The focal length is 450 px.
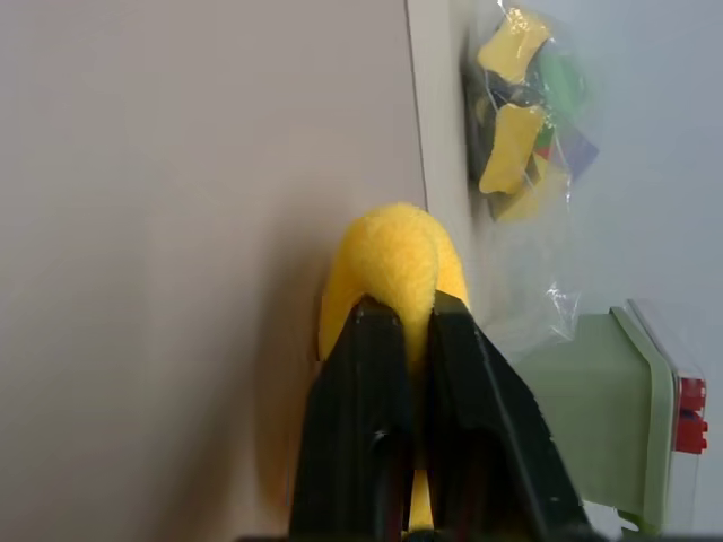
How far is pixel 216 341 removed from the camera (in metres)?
0.086

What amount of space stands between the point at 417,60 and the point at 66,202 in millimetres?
184

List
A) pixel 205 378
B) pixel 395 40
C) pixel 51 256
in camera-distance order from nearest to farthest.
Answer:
pixel 51 256, pixel 205 378, pixel 395 40

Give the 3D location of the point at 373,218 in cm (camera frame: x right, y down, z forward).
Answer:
(0.2, -1.2, 9.4)

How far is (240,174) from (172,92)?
2.1cm

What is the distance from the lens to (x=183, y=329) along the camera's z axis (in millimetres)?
80

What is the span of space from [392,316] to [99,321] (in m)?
0.046

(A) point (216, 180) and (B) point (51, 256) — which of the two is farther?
(A) point (216, 180)

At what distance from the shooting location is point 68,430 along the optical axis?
6.3 cm

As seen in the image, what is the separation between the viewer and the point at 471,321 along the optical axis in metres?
0.076

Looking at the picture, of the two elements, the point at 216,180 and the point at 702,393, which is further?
the point at 702,393

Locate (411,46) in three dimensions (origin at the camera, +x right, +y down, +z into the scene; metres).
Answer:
(0.023, -0.104, 0.203)

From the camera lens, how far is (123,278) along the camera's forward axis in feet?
0.232

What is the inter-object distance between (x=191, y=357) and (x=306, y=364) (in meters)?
0.039

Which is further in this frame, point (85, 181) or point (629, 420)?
point (629, 420)

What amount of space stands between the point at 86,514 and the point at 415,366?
0.178ft

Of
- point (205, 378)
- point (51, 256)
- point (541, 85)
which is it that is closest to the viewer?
point (51, 256)

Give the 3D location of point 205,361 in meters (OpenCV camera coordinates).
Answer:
(-0.029, 0.017, 0.083)

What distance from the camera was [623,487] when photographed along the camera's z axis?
352 millimetres

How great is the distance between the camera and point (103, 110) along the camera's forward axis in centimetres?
6.8

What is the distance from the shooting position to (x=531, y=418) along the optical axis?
0.063 m

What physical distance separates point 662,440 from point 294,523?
376 millimetres

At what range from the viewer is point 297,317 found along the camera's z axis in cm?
11.2
